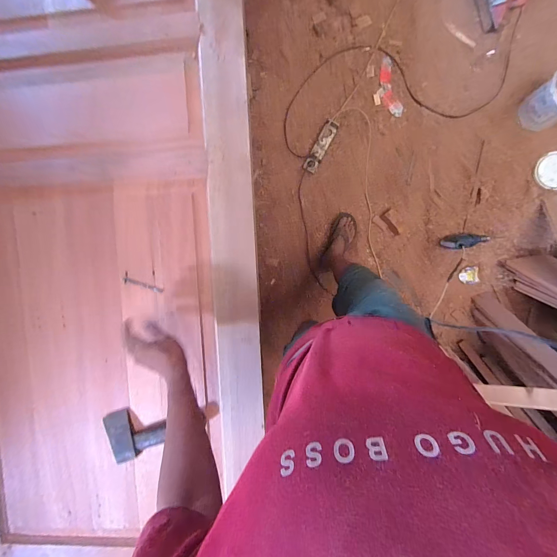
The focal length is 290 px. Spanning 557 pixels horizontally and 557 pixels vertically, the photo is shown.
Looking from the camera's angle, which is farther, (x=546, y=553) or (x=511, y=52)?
(x=511, y=52)

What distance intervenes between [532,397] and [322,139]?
135.1 cm

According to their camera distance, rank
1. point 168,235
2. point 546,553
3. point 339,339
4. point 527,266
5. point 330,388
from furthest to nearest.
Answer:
point 527,266 > point 168,235 > point 339,339 > point 330,388 > point 546,553

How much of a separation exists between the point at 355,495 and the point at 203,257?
23.75 inches

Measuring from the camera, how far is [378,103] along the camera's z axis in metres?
1.466

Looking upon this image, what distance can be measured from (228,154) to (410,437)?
0.650 metres

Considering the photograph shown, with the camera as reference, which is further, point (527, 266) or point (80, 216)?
point (527, 266)

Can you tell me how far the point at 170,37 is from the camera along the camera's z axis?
0.690m

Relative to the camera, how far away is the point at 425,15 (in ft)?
4.976

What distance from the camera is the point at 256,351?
700mm

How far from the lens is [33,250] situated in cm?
74.2

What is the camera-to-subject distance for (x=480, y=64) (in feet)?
4.984

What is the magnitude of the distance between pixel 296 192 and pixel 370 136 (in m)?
0.451

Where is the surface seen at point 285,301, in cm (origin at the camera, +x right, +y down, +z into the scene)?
(3.9, 12.2, 151.0)

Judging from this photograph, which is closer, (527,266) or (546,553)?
(546,553)

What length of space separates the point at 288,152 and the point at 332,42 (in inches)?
23.82

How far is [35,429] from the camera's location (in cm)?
79.7

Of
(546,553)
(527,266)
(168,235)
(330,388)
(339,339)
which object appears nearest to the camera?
(546,553)

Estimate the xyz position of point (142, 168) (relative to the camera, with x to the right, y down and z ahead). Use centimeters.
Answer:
(-33.3, -26.9, 71.3)

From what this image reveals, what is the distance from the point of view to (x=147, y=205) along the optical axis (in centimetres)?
71.1

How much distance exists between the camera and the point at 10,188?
29.19 inches

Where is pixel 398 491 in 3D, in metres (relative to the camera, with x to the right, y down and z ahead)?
(0.071, 0.126, 0.173)

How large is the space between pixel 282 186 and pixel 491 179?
1.076 meters
